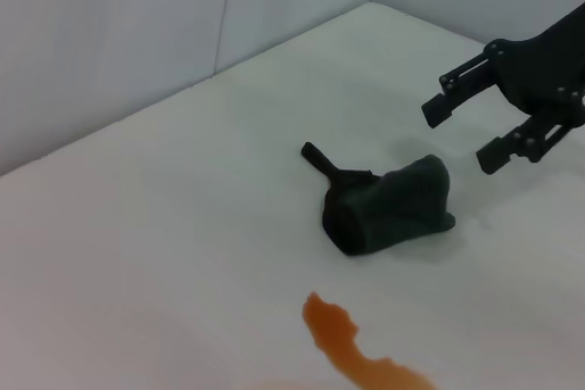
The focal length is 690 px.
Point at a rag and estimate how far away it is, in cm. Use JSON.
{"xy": [389, 205], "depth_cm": 52.6}
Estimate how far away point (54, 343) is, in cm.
38.2
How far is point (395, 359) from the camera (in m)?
0.428
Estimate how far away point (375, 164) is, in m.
0.617
